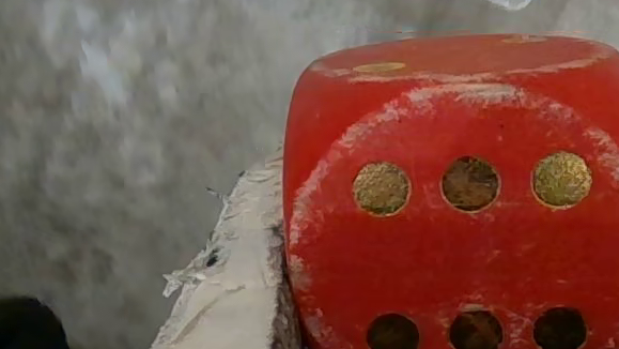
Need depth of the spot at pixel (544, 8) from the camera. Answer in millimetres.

About 487 millimetres

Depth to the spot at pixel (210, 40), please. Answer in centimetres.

About 53.5 centimetres

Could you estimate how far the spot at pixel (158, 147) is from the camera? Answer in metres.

About 0.551 metres

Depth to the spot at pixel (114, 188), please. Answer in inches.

About 22.1 inches

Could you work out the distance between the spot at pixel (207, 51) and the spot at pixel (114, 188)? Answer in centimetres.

About 13.0 centimetres

